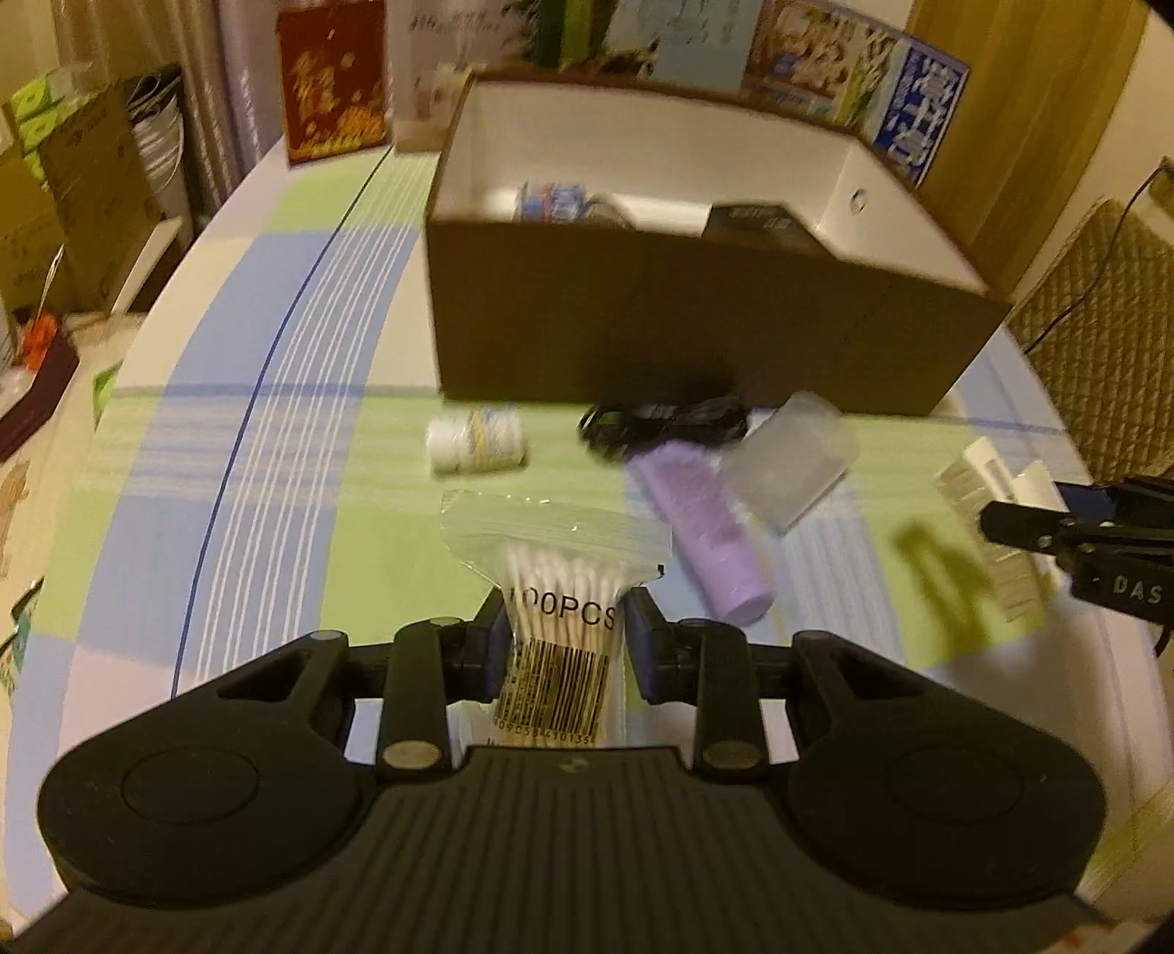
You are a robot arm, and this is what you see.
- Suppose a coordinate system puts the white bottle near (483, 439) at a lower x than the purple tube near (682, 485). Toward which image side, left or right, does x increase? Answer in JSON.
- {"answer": "right"}
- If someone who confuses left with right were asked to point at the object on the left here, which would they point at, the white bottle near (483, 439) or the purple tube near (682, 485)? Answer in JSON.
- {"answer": "the purple tube"}
